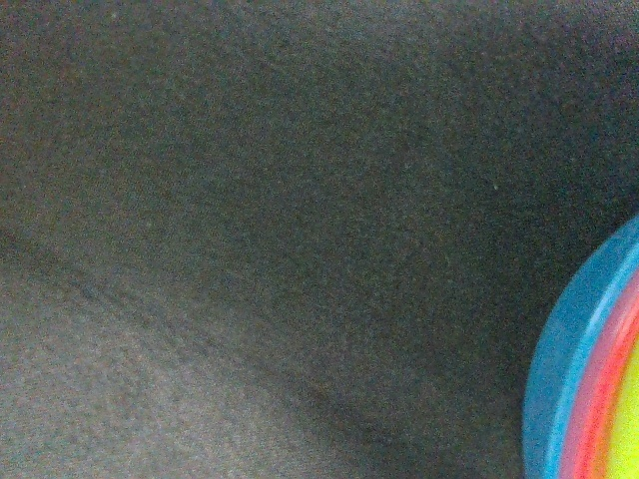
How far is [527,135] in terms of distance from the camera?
12.1 cm

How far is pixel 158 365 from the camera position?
12.3cm

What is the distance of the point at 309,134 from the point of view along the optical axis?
122mm

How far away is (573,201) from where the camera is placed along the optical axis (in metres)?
0.121

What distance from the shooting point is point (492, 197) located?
12.2 cm

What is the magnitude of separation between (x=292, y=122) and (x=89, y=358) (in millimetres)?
63

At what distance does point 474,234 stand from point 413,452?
45 millimetres

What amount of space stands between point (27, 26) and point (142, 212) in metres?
0.044

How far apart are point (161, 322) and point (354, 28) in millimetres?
71

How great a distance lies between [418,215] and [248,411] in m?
0.052

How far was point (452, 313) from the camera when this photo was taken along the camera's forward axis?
0.122 meters

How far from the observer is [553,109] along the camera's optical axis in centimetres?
12.1

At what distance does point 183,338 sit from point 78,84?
56mm

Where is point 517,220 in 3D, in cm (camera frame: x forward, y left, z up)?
(12.1, -3.9, 0.4)

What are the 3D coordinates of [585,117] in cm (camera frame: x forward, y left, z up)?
(12.1, -5.2, 2.4)

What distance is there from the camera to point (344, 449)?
0.122 metres

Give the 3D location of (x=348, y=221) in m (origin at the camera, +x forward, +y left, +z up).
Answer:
(0.122, -0.006, 0.004)

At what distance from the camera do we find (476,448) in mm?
122
